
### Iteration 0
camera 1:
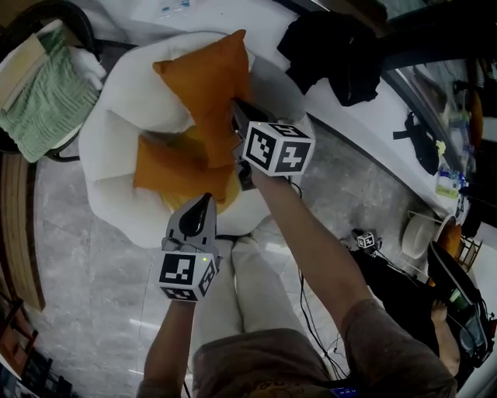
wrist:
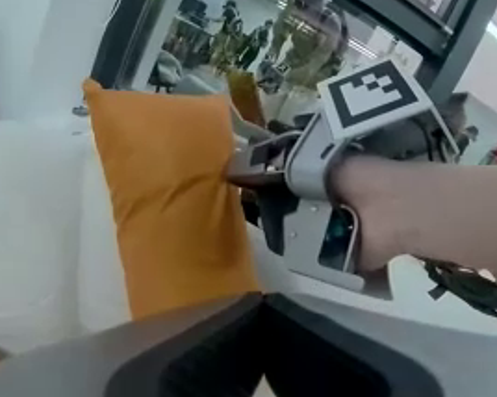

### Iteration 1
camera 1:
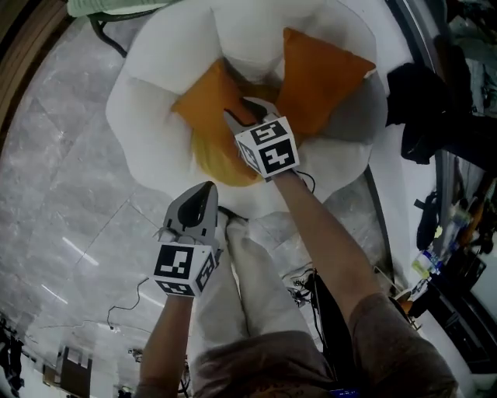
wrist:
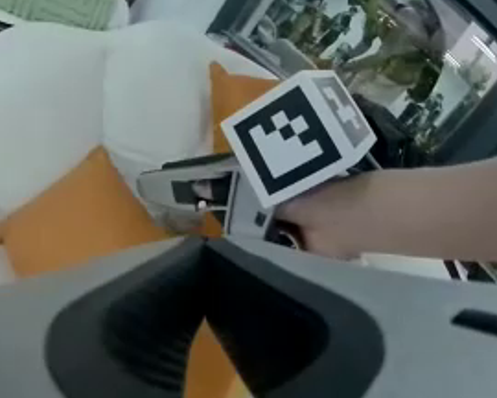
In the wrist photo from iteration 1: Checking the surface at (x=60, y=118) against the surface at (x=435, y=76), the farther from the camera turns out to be the surface at (x=435, y=76).
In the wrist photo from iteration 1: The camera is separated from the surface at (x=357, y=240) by 20 centimetres.
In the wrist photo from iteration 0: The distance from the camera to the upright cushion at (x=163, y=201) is 26 centimetres.
